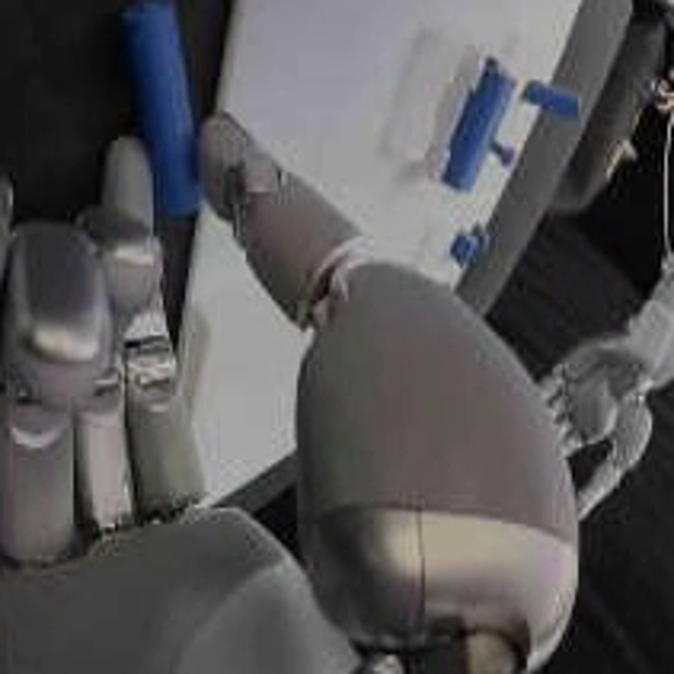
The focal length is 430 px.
The spot at (222,103) sits 5 inches from the camera.
The small blue cylinder at (158,107) sits 4 inches from the camera.
The spot at (186,170) sits 5 inches from the camera.
The spot at (129,126) sits 4 inches from the camera.
